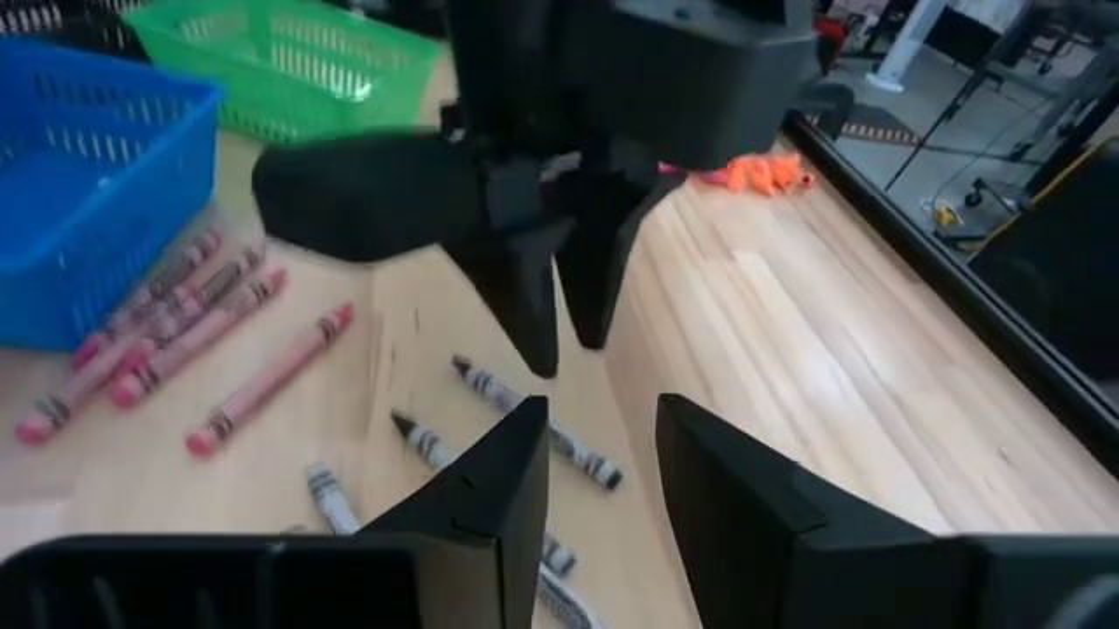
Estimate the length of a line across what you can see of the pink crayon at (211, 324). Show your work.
Physical size ≈ 8.9 cm
Edges: (114, 400), (283, 269)
Apparent size = √((283 - 114)² + (400 - 269)²) = 214 px
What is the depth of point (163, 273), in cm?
25.4
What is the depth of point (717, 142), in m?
0.14
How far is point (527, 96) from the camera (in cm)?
16.4
